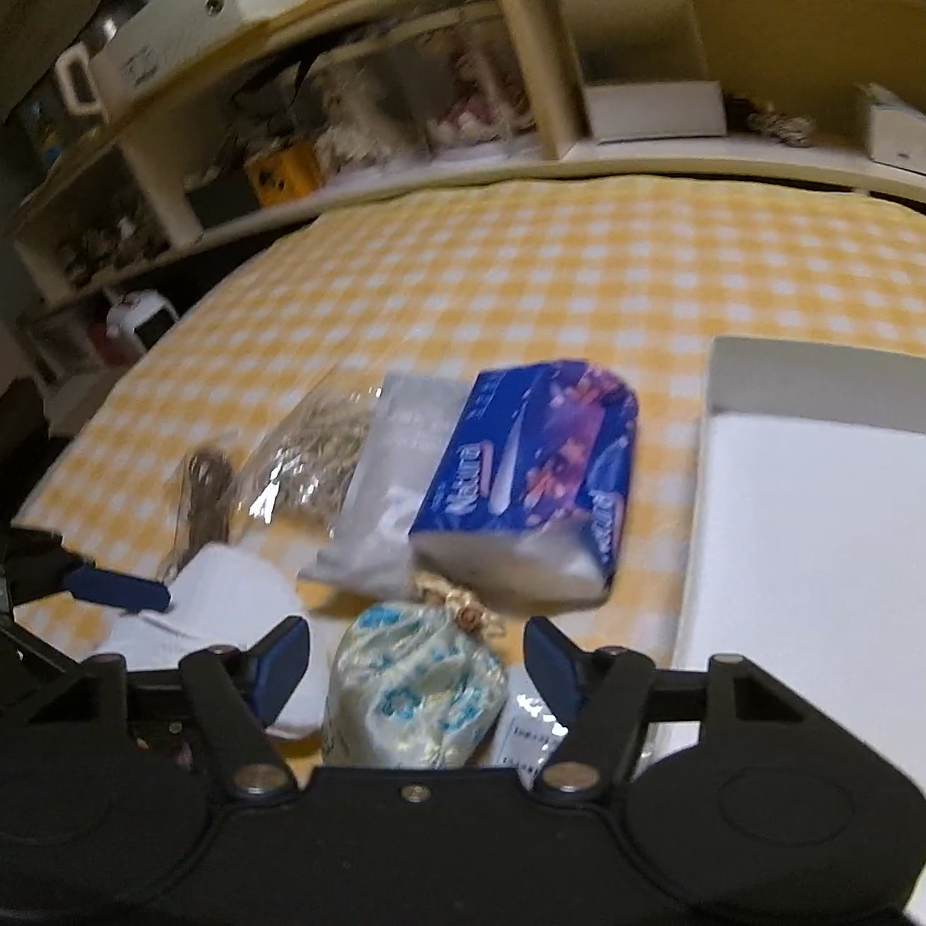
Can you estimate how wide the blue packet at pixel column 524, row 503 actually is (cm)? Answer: 9.0 centimetres
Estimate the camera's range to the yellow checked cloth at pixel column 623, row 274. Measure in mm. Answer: 365 millimetres
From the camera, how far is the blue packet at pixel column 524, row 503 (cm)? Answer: 21.8 centimetres
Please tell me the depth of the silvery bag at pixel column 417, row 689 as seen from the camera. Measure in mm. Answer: 180 millimetres
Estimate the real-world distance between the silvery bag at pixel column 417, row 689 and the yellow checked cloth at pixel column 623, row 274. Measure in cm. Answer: 34.1 centimetres
